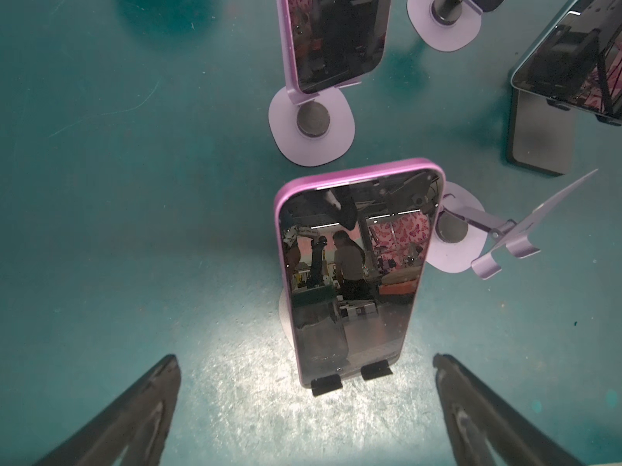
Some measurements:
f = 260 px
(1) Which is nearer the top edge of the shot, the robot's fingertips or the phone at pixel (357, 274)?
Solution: the phone at pixel (357, 274)
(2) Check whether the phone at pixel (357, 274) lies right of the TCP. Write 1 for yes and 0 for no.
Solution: 1
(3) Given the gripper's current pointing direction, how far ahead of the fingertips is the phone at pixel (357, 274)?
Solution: around 39mm
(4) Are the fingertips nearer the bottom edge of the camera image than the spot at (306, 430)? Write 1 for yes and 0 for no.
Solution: 0
